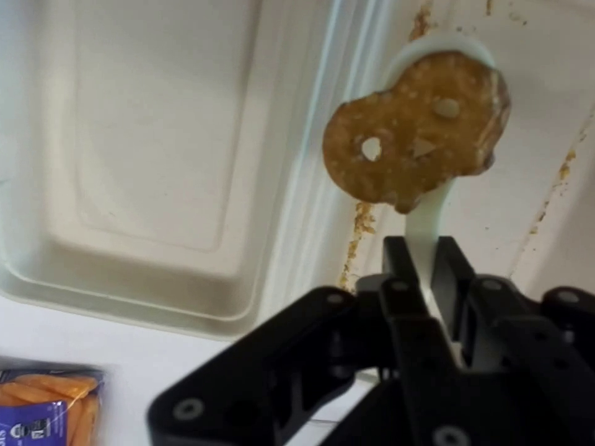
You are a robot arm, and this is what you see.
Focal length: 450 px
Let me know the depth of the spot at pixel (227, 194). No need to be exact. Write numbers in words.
nine inches

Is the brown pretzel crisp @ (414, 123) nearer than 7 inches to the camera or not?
yep

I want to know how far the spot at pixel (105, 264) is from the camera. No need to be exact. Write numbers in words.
ten inches

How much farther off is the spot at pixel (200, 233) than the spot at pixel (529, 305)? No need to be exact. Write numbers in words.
five inches

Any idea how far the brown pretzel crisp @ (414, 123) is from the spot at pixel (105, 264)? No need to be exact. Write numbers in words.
eight inches

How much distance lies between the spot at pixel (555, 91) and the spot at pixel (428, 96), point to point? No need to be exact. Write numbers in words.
five inches

